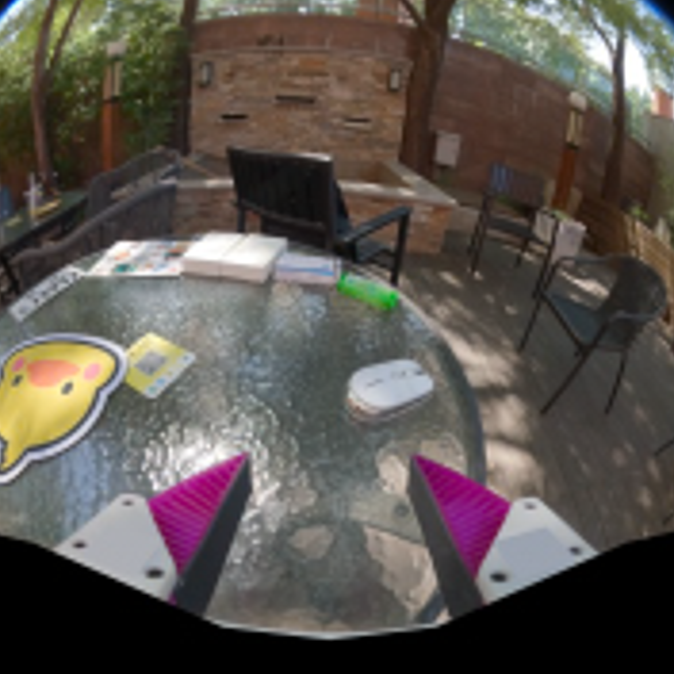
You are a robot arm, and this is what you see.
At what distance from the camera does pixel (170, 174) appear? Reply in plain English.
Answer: It's about 59.5 in away.
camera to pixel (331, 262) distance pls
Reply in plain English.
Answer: The depth is 21.8 in.
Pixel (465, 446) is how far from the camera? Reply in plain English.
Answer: It's about 12.1 in away.
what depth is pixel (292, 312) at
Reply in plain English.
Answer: Its depth is about 17.9 in.
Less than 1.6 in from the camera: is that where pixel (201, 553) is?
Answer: No.
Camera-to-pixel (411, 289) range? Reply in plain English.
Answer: Pixel (411, 289) sits about 80.8 in away.
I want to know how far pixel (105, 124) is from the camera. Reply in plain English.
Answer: That's 86.0 in.
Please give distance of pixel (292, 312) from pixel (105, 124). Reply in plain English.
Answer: roughly 139.3 in
